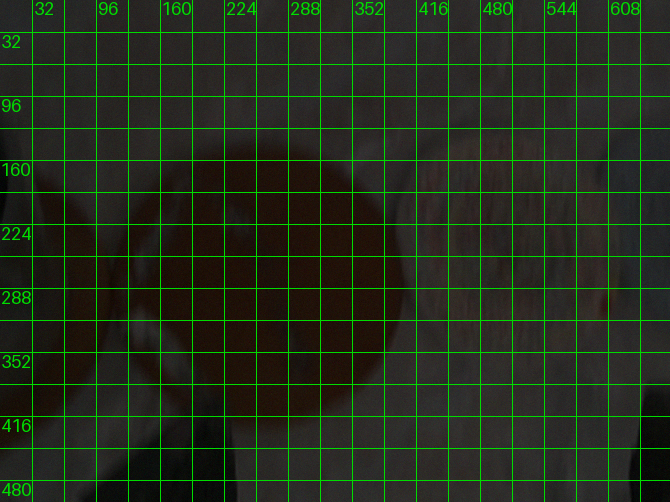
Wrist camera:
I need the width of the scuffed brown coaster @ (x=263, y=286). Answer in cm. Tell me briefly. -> Looks like 10.9 centimetres.
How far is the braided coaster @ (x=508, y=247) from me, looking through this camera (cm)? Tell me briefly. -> 33.1 centimetres.
